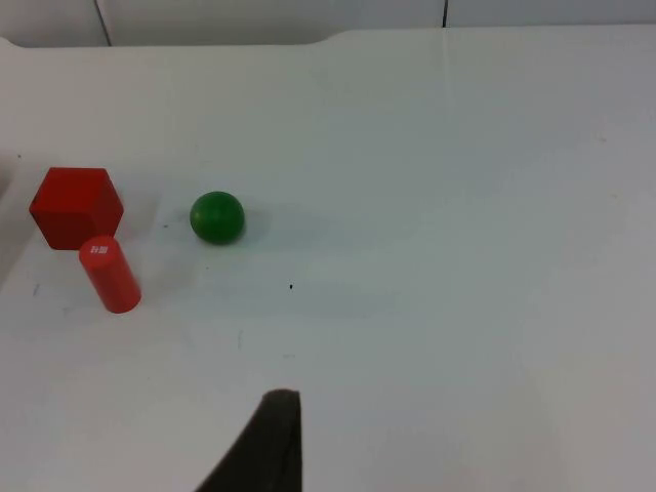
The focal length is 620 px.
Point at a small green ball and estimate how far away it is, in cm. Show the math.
Position in the image: (217, 219)
Edges: (190, 217), (244, 217)
Size in pixels = 244 − 190 = 54 px
Physical size ≈ 4.3 cm
Depth = focal length × physical size ÷ size in pixels = 620 × 4.3 ÷ 54 = 49.4 cm
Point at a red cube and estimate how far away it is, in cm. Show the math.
Position in the image: (76, 207)
Edges: (36, 220), (112, 188)
Size in pixels = √((112 − 36)² + (220 − 188)²) = 82 px
Physical size ≈ 6.3 cm
Depth = focal length × physical size ÷ size in pixels = 620 × 6.3 ÷ 82 = 47.6 cm
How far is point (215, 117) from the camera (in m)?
0.634
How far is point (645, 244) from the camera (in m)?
0.505
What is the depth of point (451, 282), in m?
0.487
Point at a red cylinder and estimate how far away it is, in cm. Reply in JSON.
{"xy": [106, 265], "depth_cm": 43.8}
